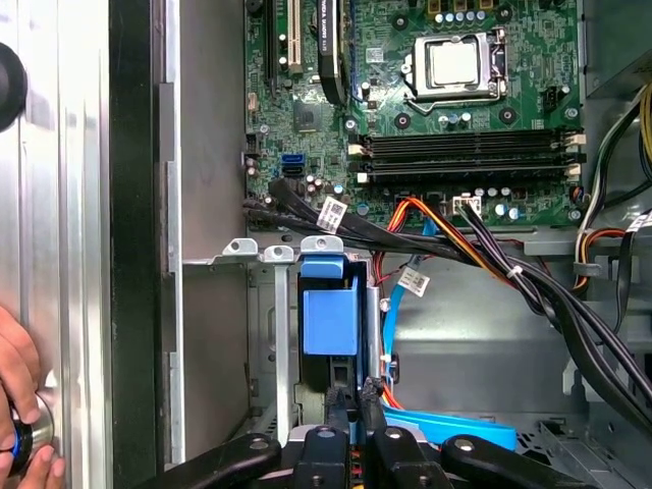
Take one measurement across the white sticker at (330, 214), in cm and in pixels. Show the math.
Real span ≈ 1.8 cm
Edges: (324, 228), (337, 201)
Span in the image = √((337 − 324)² + (228 − 201)²) = 30 px
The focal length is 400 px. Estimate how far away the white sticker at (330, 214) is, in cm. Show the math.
Depth = focal length × real span / span in the image = 400 × 1.8 / 30 = 24.0 cm
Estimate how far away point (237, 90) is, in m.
0.30
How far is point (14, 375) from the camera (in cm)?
32.1
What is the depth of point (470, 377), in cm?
30.6
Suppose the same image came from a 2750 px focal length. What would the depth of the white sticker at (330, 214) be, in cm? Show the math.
Depth = focal length × real span / span in the image = 2750 × 1.8 / 30 = 165.0 cm
